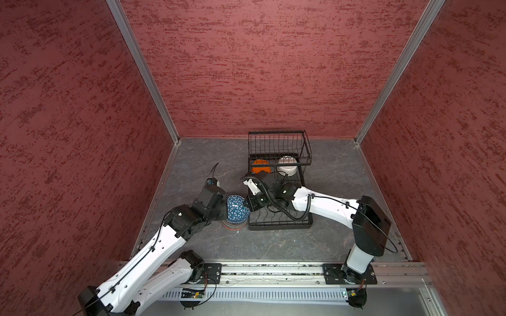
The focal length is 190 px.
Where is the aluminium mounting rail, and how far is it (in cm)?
(234, 274), 76.3 cm
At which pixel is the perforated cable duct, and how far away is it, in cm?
(338, 293), 71.7 cm
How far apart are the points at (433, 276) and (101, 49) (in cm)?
149.7
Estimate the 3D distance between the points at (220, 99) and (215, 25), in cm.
35.3
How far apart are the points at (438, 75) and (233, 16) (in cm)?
81.8
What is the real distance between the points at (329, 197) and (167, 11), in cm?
90.1
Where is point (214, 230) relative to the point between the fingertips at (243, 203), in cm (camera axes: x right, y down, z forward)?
-13.6, 13.4, 5.4
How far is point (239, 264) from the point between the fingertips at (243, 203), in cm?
24.6
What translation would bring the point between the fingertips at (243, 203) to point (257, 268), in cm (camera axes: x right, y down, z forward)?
5.6, 25.2, -4.1
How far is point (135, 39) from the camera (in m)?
0.821
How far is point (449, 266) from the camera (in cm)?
67.4
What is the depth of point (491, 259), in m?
0.554
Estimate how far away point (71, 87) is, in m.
0.571
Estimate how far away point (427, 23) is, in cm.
76.3
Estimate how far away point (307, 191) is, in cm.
57.9
